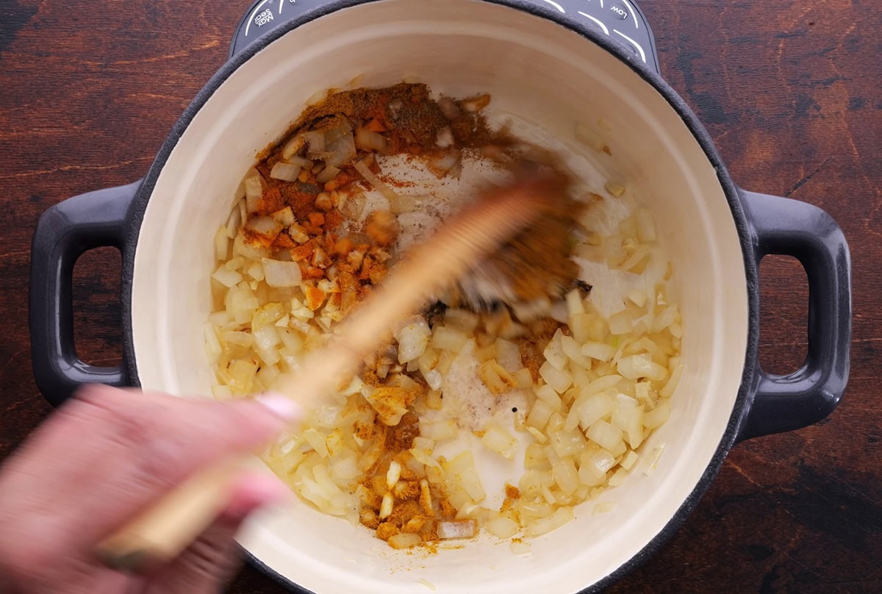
**Which object, the spice and onion mixture or the pot's left handle at (56, 287), has more distance to the camera?
[A] the spice and onion mixture
[B] the pot's left handle**
A

**Report the depth value at the pot handle at (823, 315).
[A] 14 inches
[B] 23 inches**
A

**What distance is pixel (797, 26) from the camera at?
[A] 17 inches
[B] 10 inches
[C] 6 inches**
A

